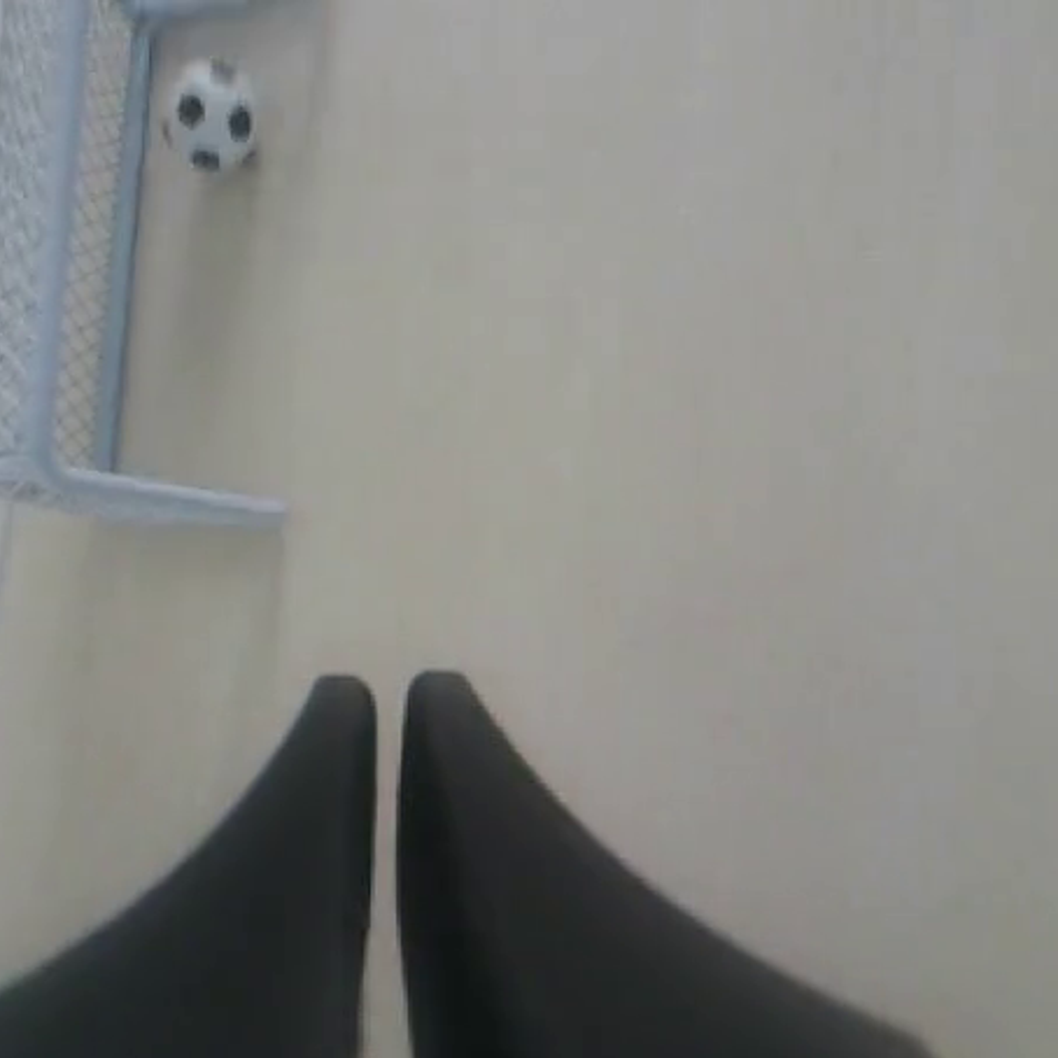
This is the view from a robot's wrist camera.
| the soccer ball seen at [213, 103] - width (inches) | 1.4 |
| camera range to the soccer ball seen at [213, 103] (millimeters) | 450 |
